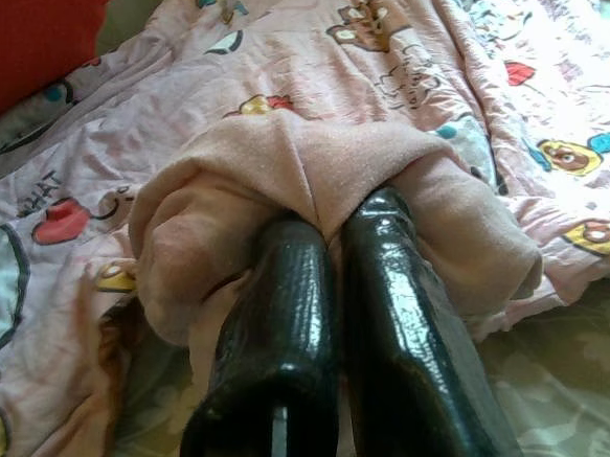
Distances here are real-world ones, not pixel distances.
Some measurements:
distance the spot at pixel (85, 438) to the spot at pixel (307, 45):
0.647 m.
closest between the spot at pixel (577, 69) and the spot at pixel (558, 147):
The spot at pixel (558, 147).
the spot at pixel (26, 375) to the spot at pixel (577, 69) dist:
0.774 m.
